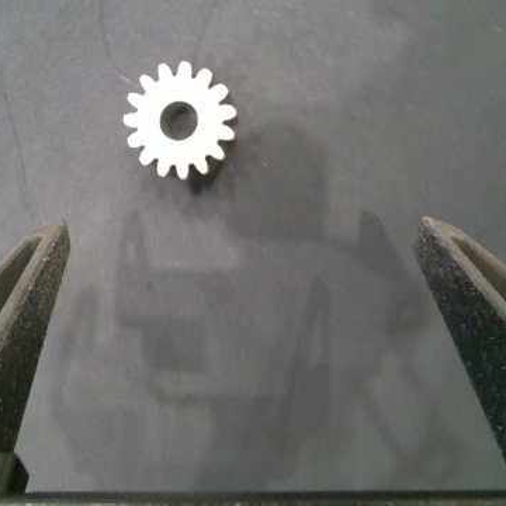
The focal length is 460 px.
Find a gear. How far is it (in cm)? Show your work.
Location: (180, 99)
Endpoints: (176, 170), (183, 62)
Size in the image = √((183 - 176)² + (170 - 62)²) = 108 px
True size ≈ 4.0 cm
Distance = focal length · true size / size in the image = 460 · 4.0 / 108 = 17.0 cm
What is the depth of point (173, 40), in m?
0.189
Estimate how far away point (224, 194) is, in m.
0.199
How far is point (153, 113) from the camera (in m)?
0.175
